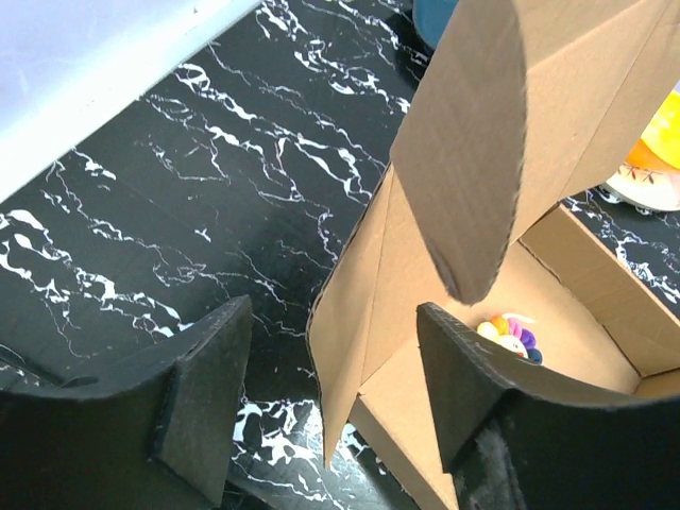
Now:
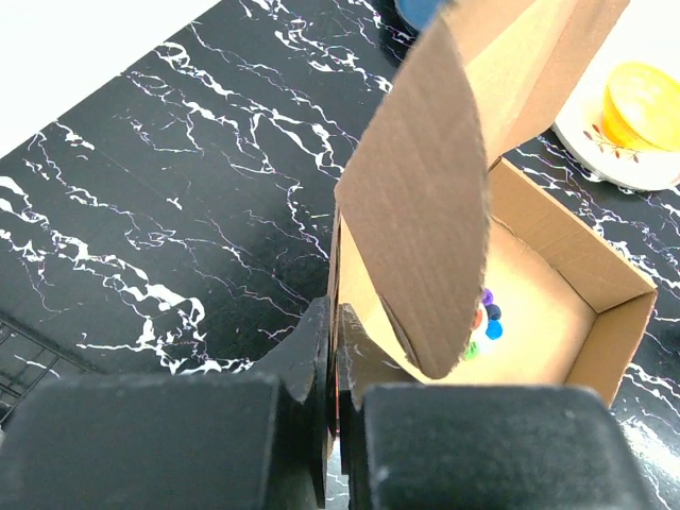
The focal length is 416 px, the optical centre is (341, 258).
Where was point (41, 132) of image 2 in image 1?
[59, 161]
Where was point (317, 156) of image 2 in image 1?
[345, 182]
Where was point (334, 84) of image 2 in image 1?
[356, 107]
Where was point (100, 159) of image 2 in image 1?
[123, 190]
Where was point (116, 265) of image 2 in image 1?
[145, 303]
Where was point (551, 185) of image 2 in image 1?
[574, 207]
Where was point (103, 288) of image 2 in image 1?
[133, 329]
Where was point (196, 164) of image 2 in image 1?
[222, 192]
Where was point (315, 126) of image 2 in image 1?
[341, 151]
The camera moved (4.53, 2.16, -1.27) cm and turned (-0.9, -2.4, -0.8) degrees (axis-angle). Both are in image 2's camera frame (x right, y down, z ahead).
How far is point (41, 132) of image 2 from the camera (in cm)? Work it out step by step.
Match in image 1: (59, 161)
Lens distortion: small
Corrected for the turn = (59, 161) rotated by (0.9, 2.4, 0.8) degrees = (84, 153)
Parallax in x = 84 - 41 = 43 px
Pixels from centre = 84 - 341 = -257 px
Depth = (focal length × move right - pixels from centre × move ahead) / parallax = (416 × 4.53 - (-257) × (-1.27)) / 43 = (1884.48 - 326.39) / 43 = 1558.09 / 43 = 36.2 cm
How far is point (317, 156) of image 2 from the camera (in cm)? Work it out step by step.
Match in image 1: (345, 182)
Lens distortion: small
Corrected for the turn = (345, 182) rotated by (0.9, 2.4, 0.8) degrees = (364, 175)
Parallax in x = 364 - 317 = 47 px
Pixels from centre = 364 - 341 = 23 px
Depth = (focal length × move right - pixels from centre × move ahead) / parallax = (416 × 4.53 - 23 × (-1.27)) / 47 = (1884.48 - (-29.21)) / 47 = 1913.69 / 47 = 40.7 cm
